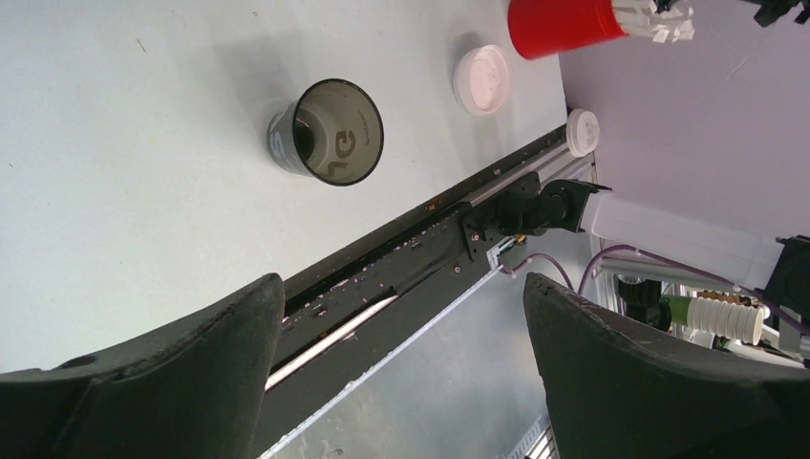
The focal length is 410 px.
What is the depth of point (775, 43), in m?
0.57
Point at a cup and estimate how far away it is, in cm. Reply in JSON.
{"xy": [325, 131], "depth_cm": 42.4}
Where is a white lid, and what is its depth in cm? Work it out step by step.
Position in the image: (583, 133)
Edge pixels: (583, 110), (583, 156)
Span in the image = 156 - 110 = 46 px
Physical span: about 8.4 cm
Distance = focal length * physical span / span in the image = 410 * 8.4 / 46 = 74.9 cm
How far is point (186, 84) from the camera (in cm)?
35.0
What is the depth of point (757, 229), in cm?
68.4
